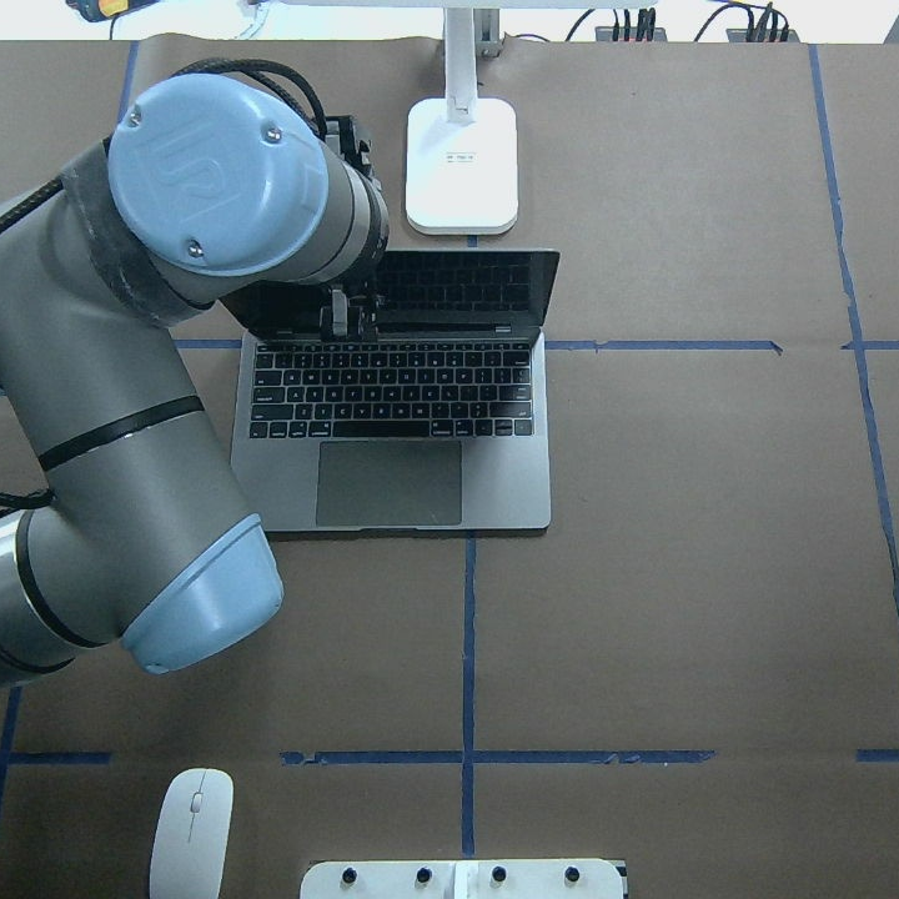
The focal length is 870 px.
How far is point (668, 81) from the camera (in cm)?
102.1
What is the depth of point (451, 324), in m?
0.895
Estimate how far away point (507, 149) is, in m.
0.965
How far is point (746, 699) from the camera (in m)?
0.773
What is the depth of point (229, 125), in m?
0.329
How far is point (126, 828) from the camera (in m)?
0.734
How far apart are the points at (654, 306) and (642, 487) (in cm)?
20.3
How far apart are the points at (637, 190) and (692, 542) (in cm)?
40.4
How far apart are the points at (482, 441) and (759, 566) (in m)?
0.288
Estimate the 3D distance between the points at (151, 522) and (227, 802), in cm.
44.7
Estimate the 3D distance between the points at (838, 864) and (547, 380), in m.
0.502
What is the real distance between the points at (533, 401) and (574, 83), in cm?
41.4
